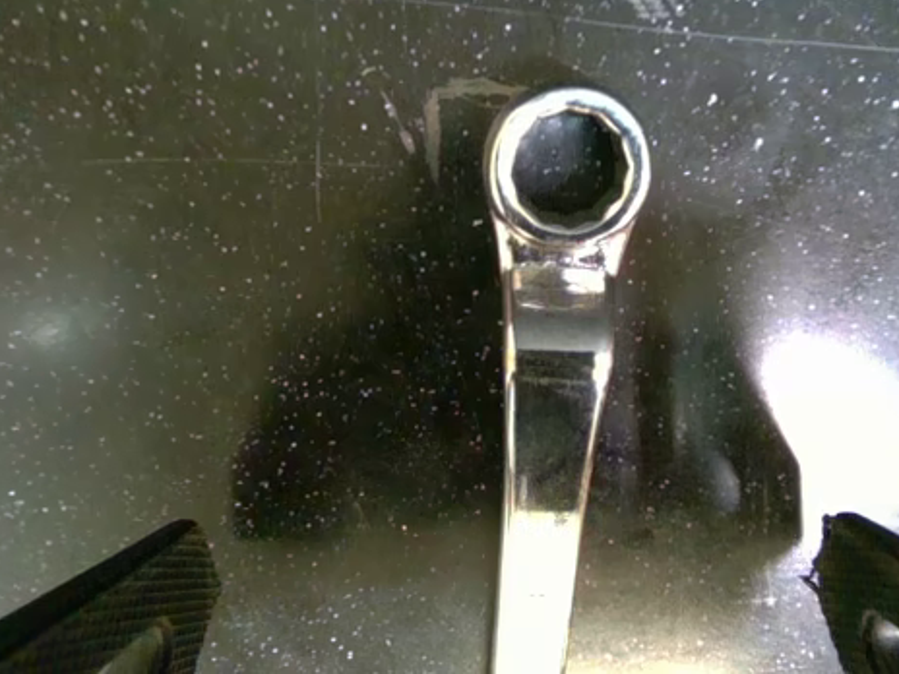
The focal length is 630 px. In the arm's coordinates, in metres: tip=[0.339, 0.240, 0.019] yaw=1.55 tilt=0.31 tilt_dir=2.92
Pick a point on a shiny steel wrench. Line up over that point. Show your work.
Shiny steel wrench: at (549, 423)
Where the gripper would land: (501, 557)
Offset right in the picture ≈ 0.007 m
Offset up in the picture ≈ 0.022 m
Picture right, in the arm's axes = (cos(yaw), sin(yaw)) = (cos(1.55), sin(1.55)) = (0.021, 1.000)
Picture up, in the arm's axes = (-sin(yaw), cos(yaw)) = (-1.000, 0.021)
Move = offset right * picture right + offset up * picture up = 0.007 * (0.021, 1.000) + 0.022 * (-1.000, 0.021) = (-0.022, 0.007) m
New position = tip + move = (0.339, 0.240) + (-0.022, 0.007) = (0.317, 0.247) m
Length of the move = sqrt((-0.022)^2 + 0.007^2) = 0.023 m
Lined up already (within 0.02 m)? 0.023 >= 0.02, so no
